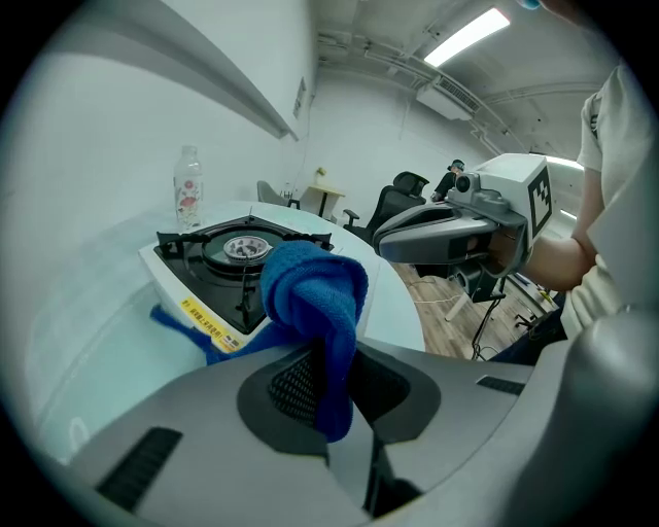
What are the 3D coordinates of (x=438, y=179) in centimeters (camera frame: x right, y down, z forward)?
(217.7, -167.2, 257.7)

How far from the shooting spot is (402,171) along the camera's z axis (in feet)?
8.330

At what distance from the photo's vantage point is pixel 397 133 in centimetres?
219.8

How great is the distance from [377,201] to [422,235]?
10.012 feet

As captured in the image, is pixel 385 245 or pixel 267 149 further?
pixel 267 149

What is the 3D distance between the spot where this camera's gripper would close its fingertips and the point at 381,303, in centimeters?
23.1

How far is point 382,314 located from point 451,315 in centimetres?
159.7

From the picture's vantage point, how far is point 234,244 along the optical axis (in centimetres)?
21.7

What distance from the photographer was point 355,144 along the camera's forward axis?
2.318 metres

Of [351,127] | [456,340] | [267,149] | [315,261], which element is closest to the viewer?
[315,261]

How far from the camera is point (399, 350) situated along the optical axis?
7.5 centimetres

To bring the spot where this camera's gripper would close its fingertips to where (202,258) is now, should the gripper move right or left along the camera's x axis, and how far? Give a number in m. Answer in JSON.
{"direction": "left", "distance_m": 0.176}

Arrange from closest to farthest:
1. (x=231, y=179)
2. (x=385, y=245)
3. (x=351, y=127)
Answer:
(x=385, y=245), (x=231, y=179), (x=351, y=127)

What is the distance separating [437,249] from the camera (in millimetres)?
110

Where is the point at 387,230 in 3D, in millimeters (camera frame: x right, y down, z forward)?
(51, -28, 133)

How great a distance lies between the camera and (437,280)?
6.764ft

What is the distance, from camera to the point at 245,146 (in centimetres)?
103.1

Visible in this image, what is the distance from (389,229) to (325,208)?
9.531 ft

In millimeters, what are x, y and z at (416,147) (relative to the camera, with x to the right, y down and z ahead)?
(1603, -2140, 2309)

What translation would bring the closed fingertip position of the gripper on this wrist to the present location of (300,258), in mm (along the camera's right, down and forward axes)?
(-28, -55, -11)

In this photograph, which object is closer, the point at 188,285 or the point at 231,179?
the point at 188,285

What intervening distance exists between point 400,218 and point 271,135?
6.695ft

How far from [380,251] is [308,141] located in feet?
9.821

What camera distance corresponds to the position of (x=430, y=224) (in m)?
0.117

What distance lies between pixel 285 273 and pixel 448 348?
5.349ft

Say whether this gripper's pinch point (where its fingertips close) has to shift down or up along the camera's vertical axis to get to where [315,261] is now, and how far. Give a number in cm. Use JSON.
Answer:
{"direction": "up", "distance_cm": 5.3}

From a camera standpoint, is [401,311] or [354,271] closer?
[354,271]
